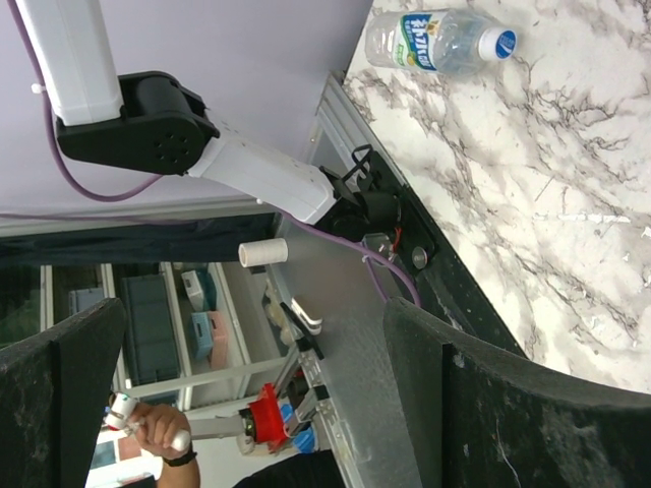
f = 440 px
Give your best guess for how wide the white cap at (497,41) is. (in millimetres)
33 mm
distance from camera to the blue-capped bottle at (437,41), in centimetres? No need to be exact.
45 cm
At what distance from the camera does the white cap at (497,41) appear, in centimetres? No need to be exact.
41 cm
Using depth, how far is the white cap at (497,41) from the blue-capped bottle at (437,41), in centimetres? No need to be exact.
6 cm
